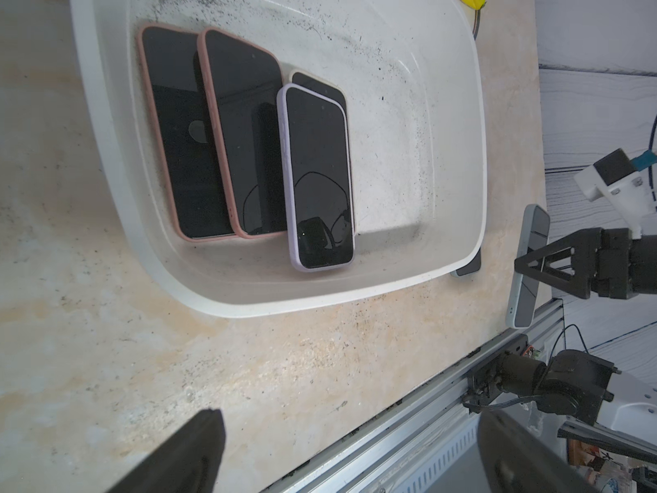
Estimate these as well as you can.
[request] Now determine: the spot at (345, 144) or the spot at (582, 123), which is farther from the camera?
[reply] The spot at (582, 123)
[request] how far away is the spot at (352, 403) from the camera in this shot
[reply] Approximately 12.4 in
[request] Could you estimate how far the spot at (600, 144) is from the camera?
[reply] Approximately 21.7 in
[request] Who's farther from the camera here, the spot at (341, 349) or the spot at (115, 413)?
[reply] The spot at (341, 349)
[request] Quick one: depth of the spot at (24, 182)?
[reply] Approximately 7.1 in
